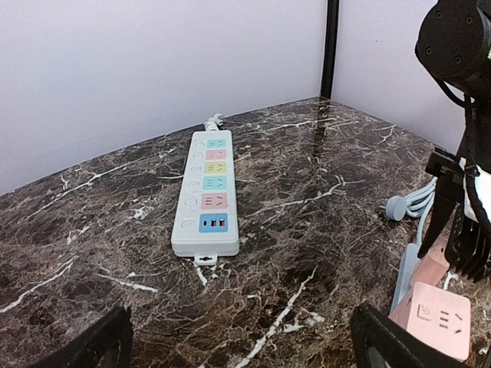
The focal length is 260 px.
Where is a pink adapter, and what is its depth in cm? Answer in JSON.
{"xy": [432, 313], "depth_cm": 14.3}
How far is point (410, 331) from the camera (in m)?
0.14
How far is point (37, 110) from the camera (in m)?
0.42
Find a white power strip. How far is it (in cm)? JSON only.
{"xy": [205, 231], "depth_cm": 30.2}
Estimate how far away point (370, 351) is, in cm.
7.7
